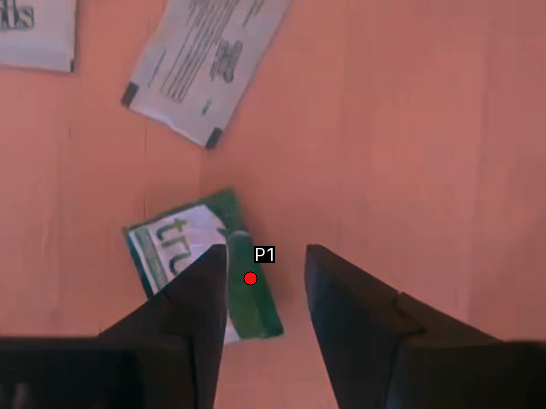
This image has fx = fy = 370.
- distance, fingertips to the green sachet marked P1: 14 mm
